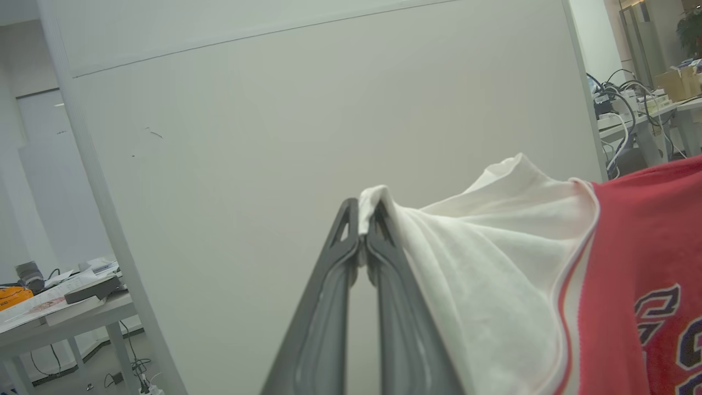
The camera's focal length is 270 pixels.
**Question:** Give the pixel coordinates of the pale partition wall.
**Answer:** [328, 109]

